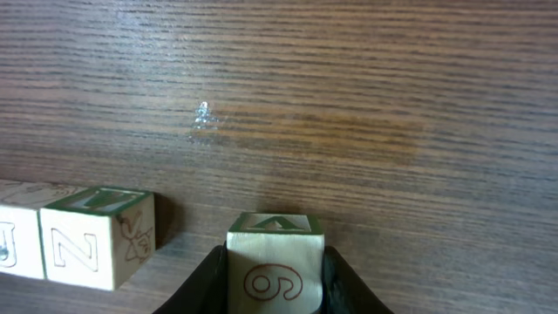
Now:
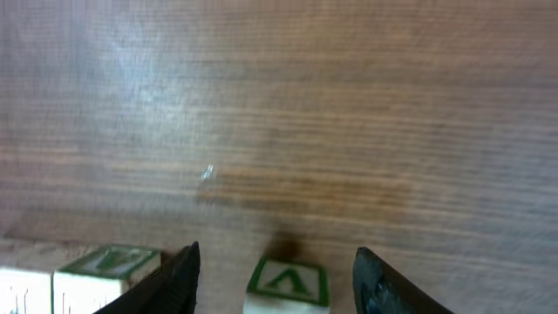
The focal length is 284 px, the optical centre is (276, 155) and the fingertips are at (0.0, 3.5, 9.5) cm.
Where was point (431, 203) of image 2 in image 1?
[444, 143]
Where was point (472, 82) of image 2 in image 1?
[503, 4]
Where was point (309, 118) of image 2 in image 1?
[315, 46]
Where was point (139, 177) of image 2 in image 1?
[127, 113]
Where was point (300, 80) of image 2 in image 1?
[305, 2]
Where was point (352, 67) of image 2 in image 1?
out of view
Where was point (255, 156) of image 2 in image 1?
[254, 90]
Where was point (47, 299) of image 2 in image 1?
[35, 234]
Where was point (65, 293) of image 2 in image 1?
[54, 228]
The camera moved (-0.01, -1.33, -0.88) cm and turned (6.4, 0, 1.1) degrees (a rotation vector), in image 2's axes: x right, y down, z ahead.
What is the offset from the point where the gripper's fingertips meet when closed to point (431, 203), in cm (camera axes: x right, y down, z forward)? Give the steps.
Match in image 1: (444, 143)
Lens distortion: small
Corrected for the turn = (444, 143) rotated by (-6.4, 0, -1.1) degrees = (444, 172)
Shift in y = 172 - 203 = -31 px
Pixels from centre = 172 - 155 = 17 px
Depth = (focal length * move down - pixels from centre * move ahead) / shift = (284 * (-1.33) - 17 * (-0.88)) / (-31) = (-377.72 - (-14.96)) / (-31) = -362.76 / (-31) = 11.7 cm
Right of the camera = (x - centre x) * depth / focal length = (431 - 276) * 11.7 / 284 = 6.4 cm
Down from the camera = (y - centre y) * depth / focal length = (203 - 155) * 11.7 / 284 = 2.0 cm
Offset = (right, down, depth) - fingertips = (6.4, 2.0, 11.7) - (0.0, 3.5, 9.5) = (6.4, -1.5, 2.2) cm
Between the fingers? no
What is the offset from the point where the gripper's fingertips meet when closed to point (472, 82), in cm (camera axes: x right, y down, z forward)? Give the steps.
Match in image 1: (503, 4)
Lens distortion: small
Corrected for the turn = (503, 4) rotated by (-6.4, 0, -1.1) degrees = (489, 39)
Shift in y = 39 - 82 = -43 px
Pixels from centre = 39 - 155 = -116 px
Depth = (focal length * move down - pixels from centre * move ahead) / shift = (284 * (-1.33) - (-116) * (-0.88)) / (-43) = (-377.72 - 102.08) / (-43) = -479.8 / (-43) = 11.2 cm
Right of the camera: about 7.9 cm
Down from the camera: about -2.9 cm
Offset = (right, down, depth) - fingertips = (7.9, -2.9, 11.2) - (0.0, 3.5, 9.5) = (7.9, -6.4, 1.7) cm
Between the fingers? no
